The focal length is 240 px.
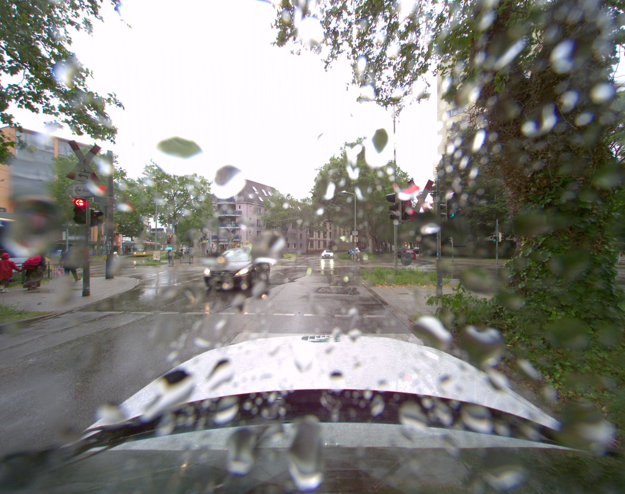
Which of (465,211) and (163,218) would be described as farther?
(163,218)

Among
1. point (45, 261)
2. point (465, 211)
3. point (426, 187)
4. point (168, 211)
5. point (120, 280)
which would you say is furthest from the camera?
point (168, 211)

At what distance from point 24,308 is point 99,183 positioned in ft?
13.8

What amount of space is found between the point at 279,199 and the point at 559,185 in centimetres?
4496

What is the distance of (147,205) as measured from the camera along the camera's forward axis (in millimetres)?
31689

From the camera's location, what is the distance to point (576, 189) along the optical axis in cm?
2449

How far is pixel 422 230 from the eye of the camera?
4004cm

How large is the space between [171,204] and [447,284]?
121 ft

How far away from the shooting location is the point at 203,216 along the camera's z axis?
1483 inches

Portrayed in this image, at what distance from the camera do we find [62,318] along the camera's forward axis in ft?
17.5

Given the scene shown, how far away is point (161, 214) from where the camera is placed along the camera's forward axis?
33.3 m

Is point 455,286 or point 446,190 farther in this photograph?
point 455,286

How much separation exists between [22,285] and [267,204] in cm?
4626

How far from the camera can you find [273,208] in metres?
53.2

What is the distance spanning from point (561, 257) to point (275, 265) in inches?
1173

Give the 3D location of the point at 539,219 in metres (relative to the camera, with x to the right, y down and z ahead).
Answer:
(23.32, -2.79, 23.68)

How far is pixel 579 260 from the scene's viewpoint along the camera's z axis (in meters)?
21.6

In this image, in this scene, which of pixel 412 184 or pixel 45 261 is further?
pixel 45 261

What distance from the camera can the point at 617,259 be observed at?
21.6 meters

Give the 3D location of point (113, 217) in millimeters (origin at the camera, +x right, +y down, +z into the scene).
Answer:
(-6879, -1012, 8290)

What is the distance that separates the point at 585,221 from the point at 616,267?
4.65m

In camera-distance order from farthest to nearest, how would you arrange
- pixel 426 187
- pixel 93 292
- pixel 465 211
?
pixel 93 292, pixel 426 187, pixel 465 211

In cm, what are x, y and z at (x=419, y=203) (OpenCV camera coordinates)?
(320, -128, 695)
